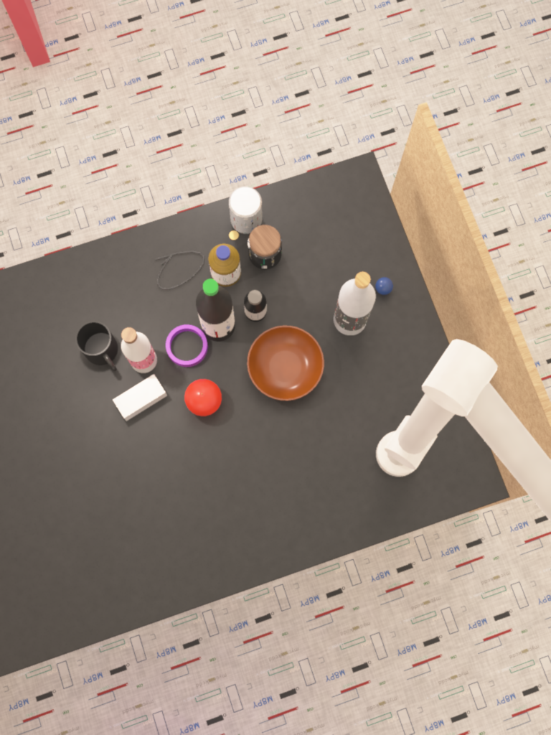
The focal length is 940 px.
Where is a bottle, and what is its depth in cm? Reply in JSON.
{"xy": [138, 350], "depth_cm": 196.9}
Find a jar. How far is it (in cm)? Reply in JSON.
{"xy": [265, 247], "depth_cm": 208.9}
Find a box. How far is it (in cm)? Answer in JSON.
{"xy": [140, 398], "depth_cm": 207.6}
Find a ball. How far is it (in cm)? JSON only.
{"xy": [384, 286], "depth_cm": 213.5}
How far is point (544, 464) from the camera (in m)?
1.37
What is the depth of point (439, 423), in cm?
152.4
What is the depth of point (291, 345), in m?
2.14
